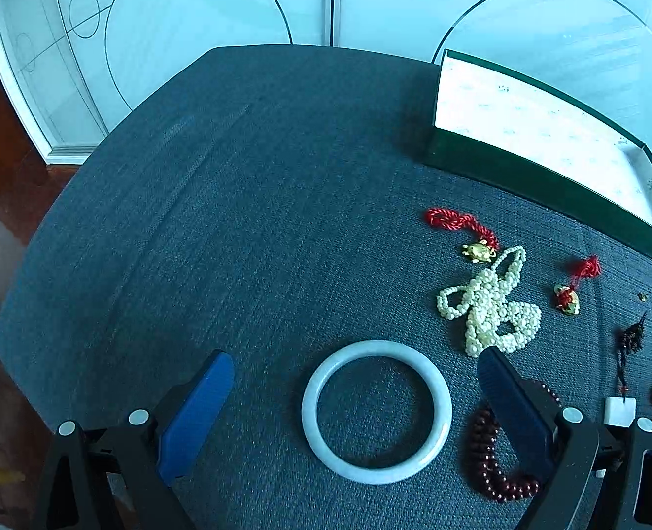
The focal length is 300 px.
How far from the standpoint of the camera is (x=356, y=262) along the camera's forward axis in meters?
0.17

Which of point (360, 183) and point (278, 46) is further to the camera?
point (278, 46)

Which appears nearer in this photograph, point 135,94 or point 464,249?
point 464,249

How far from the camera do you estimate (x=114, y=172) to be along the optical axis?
0.23 meters

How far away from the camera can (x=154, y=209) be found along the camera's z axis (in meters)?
0.20

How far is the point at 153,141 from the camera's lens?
250 millimetres

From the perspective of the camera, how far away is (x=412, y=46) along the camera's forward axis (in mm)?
344

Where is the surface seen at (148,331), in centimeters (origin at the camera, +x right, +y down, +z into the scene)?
(-10.7, 3.9, 15.5)

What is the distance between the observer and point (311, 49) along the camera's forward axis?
0.35 m

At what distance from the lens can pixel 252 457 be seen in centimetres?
12.1

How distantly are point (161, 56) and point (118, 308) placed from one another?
57.9 centimetres

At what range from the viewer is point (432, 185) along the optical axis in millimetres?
202

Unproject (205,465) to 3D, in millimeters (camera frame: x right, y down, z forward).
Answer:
(-63, 99, 118)

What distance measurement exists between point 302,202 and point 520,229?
0.15 m

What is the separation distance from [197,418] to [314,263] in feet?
0.36

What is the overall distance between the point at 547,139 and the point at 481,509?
338 mm

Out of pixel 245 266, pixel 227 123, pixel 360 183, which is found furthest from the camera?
pixel 227 123
